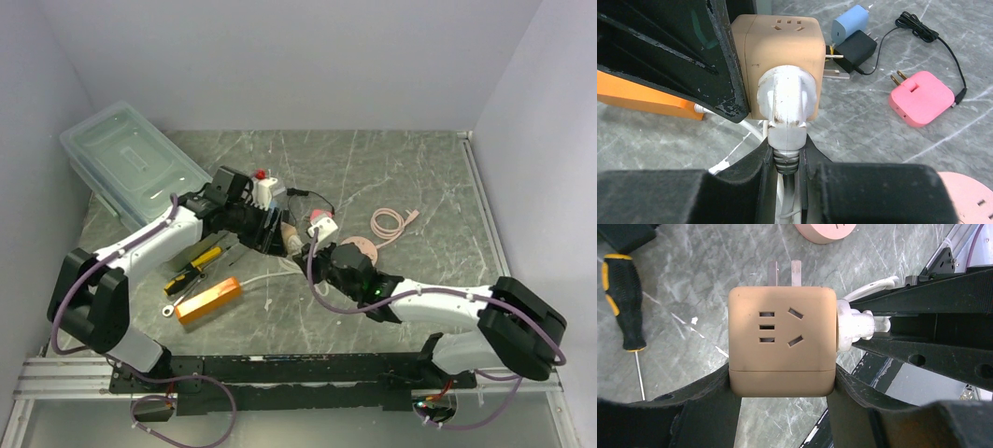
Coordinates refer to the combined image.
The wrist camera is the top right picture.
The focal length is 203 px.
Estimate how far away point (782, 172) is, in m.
0.109
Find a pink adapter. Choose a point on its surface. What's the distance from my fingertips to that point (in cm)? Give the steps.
Where the fingertips would meet: pixel (790, 136), depth ≈ 14.9 cm
Pink adapter: pixel (921, 98), depth ≈ 24.6 cm
Forward = object depth − fingertip depth = 24.6 − 14.9 = 9.7 cm
Right of the fingertips ≈ 15.5 cm
Down from the fingertips ≈ -3.4 cm
Distance = √(forward² + right² + down²) = √(9.7² + 15.5² + (-3.4)²) = 18.6 cm
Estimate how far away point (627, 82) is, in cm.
25.3
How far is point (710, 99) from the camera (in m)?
0.112
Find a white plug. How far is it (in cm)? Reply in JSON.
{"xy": [786, 100], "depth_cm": 9.8}
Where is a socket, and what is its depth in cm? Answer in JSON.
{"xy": [783, 52], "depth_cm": 10.6}
